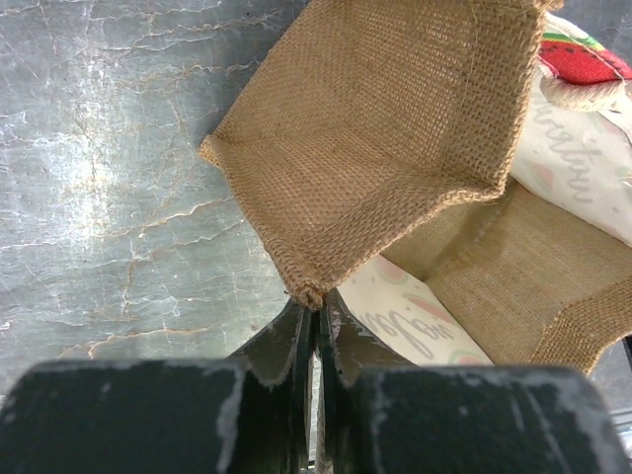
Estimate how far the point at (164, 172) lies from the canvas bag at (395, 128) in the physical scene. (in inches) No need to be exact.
6 in or so.
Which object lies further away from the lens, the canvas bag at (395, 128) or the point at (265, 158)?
My answer is the point at (265, 158).
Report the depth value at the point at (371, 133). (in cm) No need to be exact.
16 cm.
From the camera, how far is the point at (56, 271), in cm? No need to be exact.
About 23 cm from the camera.
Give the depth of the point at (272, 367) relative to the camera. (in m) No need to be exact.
Around 0.07 m.
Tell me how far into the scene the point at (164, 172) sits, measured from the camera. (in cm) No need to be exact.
Somewhere near 23 cm.
